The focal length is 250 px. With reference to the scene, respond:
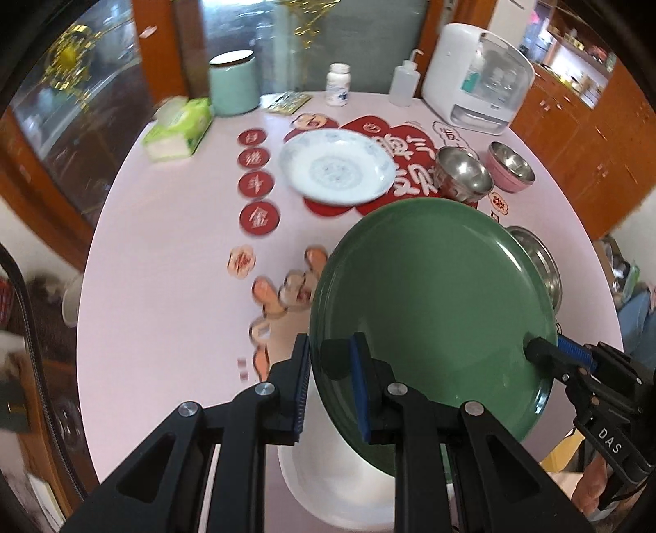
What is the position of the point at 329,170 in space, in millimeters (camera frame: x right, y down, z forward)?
(4, -167, 368)

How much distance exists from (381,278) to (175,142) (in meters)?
0.435

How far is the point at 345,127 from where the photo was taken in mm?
439

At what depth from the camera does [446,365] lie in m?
0.136

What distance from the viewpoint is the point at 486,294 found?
0.149m

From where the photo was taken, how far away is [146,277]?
0.908ft

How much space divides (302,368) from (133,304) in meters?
0.295

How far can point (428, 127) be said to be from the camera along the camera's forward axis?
0.483 m

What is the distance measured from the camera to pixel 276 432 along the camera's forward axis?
65 mm

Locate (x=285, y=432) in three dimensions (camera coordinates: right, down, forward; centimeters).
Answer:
(-1.2, 4.6, 6.5)

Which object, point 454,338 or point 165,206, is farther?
point 165,206

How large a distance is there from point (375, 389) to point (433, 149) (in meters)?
0.517

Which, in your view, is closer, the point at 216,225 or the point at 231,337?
the point at 231,337

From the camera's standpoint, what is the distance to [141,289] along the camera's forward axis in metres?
0.270

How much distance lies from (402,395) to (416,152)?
477mm

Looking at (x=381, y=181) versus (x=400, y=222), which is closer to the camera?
(x=400, y=222)

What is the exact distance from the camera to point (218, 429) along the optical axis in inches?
2.49
